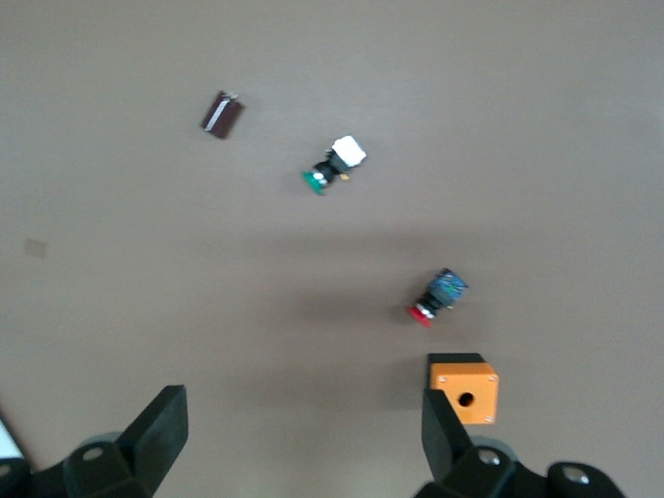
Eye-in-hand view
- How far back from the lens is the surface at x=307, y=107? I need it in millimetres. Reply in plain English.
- That's 503 mm.
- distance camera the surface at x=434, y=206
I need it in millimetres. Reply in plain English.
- It's roughly 526 mm from the lens.
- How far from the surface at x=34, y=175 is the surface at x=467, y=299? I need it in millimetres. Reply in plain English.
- The distance is about 602 mm.
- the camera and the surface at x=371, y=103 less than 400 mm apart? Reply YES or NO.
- NO.
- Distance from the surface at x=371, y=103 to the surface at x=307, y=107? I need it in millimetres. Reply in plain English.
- Approximately 81 mm.
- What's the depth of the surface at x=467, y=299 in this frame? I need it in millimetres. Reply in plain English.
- 550 mm.
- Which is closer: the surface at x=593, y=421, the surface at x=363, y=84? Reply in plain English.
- The surface at x=363, y=84 is nearer.
